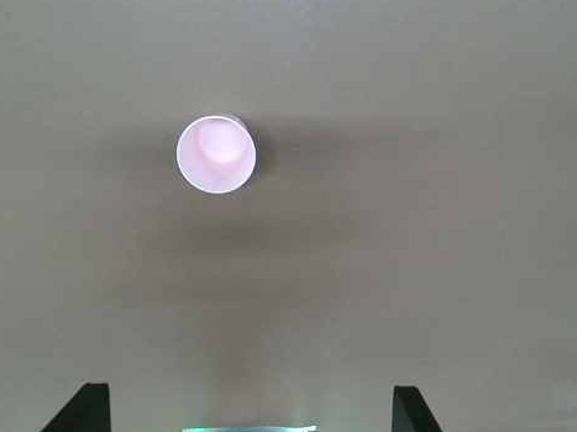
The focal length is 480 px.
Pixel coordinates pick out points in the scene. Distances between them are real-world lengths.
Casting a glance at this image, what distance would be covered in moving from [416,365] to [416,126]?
333 millimetres

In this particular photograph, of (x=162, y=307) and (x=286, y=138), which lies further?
(x=162, y=307)

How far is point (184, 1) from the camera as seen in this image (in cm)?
48.3

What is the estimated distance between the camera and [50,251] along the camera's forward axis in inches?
22.64

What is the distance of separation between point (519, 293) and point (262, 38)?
1.491ft

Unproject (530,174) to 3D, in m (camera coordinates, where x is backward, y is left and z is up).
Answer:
(-0.567, -0.287, 0.049)

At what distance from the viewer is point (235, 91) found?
519 millimetres

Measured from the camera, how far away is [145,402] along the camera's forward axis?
66.5cm

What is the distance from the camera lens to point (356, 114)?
0.533 metres

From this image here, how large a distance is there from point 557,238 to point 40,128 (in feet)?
2.063

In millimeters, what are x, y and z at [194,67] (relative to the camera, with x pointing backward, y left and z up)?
(-507, 100, 158)

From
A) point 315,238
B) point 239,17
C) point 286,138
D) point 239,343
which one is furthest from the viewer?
point 239,343

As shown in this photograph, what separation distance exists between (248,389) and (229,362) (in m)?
0.053

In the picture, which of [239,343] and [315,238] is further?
[239,343]

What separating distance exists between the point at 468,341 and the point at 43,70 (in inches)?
24.31

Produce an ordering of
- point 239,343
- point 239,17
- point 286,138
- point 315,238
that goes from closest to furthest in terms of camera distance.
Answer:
1. point 239,17
2. point 286,138
3. point 315,238
4. point 239,343

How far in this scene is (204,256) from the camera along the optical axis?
0.587 metres

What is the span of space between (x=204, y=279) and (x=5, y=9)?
36.2 centimetres

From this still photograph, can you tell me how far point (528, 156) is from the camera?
55.9cm

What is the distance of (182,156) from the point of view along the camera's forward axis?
47.8 centimetres

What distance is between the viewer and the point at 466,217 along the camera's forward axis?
0.584m

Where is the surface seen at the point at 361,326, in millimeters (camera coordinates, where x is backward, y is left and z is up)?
(-634, -96, -146)

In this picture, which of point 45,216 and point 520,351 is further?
point 520,351
